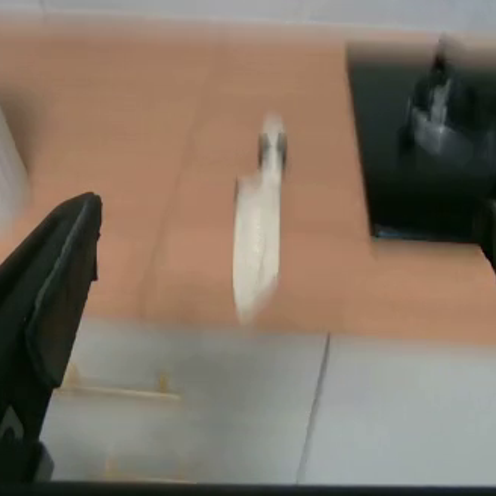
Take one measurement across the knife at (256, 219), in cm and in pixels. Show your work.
Physical size ≈ 4.3 cm
Edge pixels: (235, 218), (281, 221)
Size in the image = √((281 - 235)² + (221 - 218)²) = 46 px
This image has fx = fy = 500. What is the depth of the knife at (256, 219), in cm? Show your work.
Distance from the camera = focal length · physical size / size in the image = 500 · 4.3 / 46 = 46.7 cm
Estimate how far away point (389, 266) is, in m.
0.449
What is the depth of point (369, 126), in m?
0.607
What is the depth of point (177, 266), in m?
0.435
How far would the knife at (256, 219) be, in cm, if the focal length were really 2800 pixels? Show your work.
Distance from the camera = focal length · physical size / size in the image = 2800 · 4.3 / 46 = 261.7 cm
